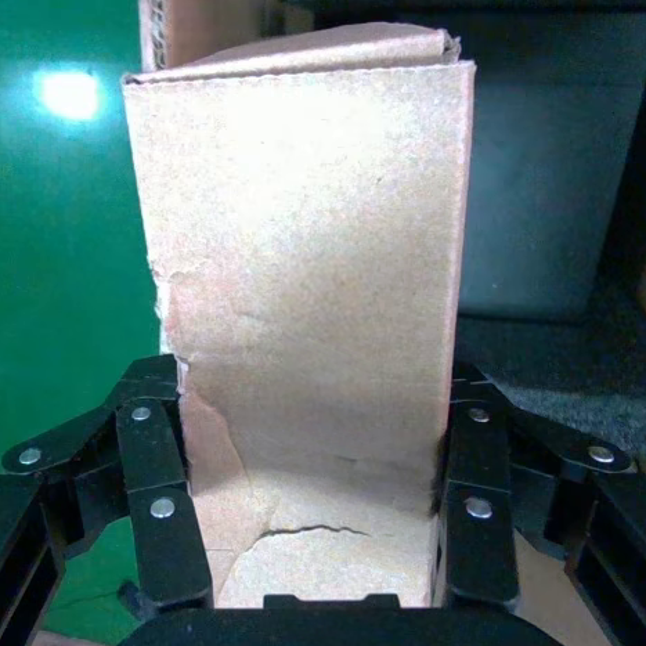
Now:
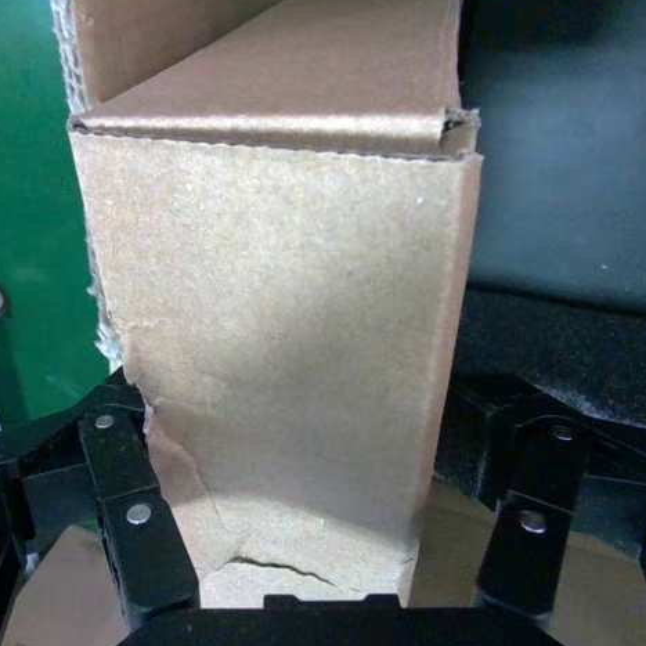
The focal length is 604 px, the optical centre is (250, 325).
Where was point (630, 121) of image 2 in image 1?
[493, 178]
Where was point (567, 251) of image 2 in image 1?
[466, 277]
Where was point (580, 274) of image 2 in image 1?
[477, 294]
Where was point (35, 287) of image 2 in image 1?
out of view
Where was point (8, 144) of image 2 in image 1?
out of view
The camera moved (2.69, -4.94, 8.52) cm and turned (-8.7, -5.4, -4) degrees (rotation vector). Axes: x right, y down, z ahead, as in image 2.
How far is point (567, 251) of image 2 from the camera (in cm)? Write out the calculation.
Match in image 1: (466, 277)
Lens distortion: small
With the camera's turn undone = (466, 277) rotated by (8.7, 5.4, 4) degrees = (545, 197)
Parallax in y = 197 - 251 = -54 px
Pixels from centre = 197 - 325 = -128 px
Depth = (focal length * move down - pixels from centre * move ahead) / parallax = (604 * (-4.94) - (-128) * 8.52) / (-54) = (-2983.76 - (-1090.56)) / (-54) = -1893.2 / (-54) = 35.1 cm
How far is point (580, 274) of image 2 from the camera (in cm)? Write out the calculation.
Match in image 1: (477, 294)
Lens distortion: small
With the camera's turn undone = (477, 294) rotated by (8.7, 5.4, 4) degrees = (555, 216)
Parallax in y = 216 - 274 = -58 px
Pixels from centre = 216 - 325 = -109 px
Depth = (focal length * move down - pixels from centre * move ahead) / parallax = (604 * (-4.94) - (-109) * 8.52) / (-58) = (-2983.76 - (-928.68)) / (-58) = -2055.08 / (-58) = 35.4 cm
